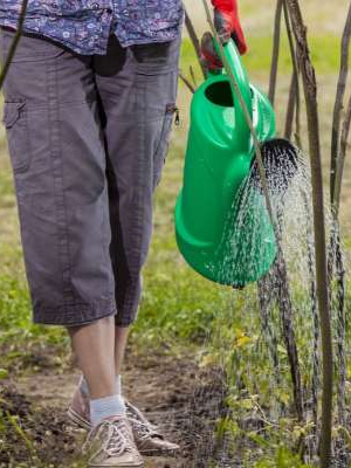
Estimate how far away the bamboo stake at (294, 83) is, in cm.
626.6
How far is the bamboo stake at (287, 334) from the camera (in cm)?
571.9
